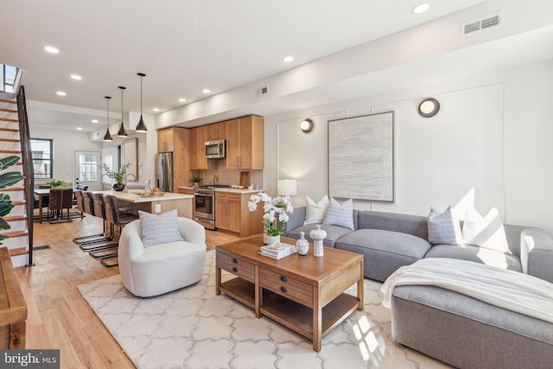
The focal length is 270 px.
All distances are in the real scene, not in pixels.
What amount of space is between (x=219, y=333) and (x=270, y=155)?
3755mm

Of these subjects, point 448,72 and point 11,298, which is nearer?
point 11,298

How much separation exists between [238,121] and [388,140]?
118 inches

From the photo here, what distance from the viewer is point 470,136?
3.19m

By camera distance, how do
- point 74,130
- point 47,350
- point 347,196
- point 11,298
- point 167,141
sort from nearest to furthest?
1. point 11,298
2. point 47,350
3. point 347,196
4. point 167,141
5. point 74,130

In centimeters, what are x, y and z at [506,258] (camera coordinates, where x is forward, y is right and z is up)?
(249, 216, -70)

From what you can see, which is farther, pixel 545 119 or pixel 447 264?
pixel 545 119

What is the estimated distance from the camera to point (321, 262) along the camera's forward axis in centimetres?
224

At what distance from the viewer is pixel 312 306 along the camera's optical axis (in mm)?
1896

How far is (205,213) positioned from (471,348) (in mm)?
5107

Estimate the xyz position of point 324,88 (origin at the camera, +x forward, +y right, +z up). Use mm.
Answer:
(3637, 656, 1312)

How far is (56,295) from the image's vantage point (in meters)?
2.71

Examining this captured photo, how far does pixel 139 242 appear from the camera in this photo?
107 inches

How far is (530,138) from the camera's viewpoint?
283cm

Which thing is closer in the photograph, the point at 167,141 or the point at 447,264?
the point at 447,264

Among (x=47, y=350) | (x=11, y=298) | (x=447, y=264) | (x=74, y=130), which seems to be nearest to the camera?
(x=11, y=298)

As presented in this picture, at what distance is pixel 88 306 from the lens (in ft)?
8.22

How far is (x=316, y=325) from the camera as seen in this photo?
1.86 meters

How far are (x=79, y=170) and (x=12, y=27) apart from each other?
8.56m

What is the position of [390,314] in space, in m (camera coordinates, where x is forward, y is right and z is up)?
(2.36, 1.01, -1.16)

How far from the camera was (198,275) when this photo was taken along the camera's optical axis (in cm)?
295

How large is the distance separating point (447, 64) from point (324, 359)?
3.08 metres

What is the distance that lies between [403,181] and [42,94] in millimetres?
6976
